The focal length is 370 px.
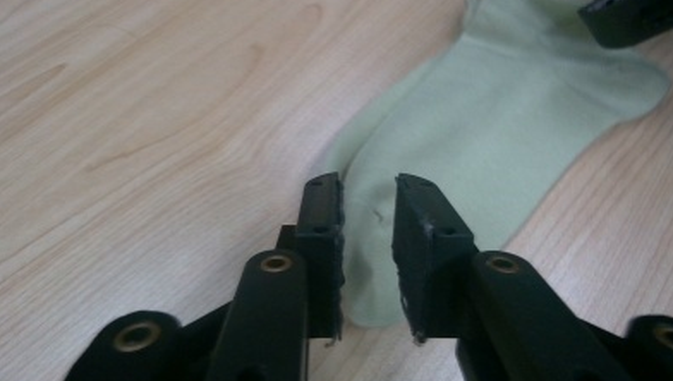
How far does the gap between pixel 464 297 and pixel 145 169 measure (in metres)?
0.142

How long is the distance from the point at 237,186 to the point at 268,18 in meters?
0.100

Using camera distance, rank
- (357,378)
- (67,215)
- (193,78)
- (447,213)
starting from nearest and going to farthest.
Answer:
(447,213)
(357,378)
(67,215)
(193,78)

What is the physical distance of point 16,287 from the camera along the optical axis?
5.50 inches

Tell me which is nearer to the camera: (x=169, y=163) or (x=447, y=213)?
(x=447, y=213)

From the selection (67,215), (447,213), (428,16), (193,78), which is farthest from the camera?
(428,16)

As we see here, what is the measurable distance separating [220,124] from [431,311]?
0.131m

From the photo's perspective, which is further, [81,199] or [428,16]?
[428,16]

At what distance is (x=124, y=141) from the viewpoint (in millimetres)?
167

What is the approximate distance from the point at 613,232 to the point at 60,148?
0.243m

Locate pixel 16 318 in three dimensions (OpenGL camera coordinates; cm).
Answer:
(-11.8, -4.7, -13.5)

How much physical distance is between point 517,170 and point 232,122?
0.130 metres

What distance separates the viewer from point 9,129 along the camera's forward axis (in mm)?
168

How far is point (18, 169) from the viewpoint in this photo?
160 millimetres

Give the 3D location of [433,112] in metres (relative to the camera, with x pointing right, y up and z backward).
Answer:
(0.045, 0.036, -0.172)

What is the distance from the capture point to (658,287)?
0.483ft

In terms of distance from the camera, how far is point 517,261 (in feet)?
0.241

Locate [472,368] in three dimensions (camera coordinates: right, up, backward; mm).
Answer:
(26, -34, -71)

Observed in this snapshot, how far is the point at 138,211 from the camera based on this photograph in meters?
0.153

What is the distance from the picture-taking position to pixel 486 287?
0.219 feet

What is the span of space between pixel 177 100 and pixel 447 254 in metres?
0.151

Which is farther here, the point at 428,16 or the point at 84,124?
the point at 428,16

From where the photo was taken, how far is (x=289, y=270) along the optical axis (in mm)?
72
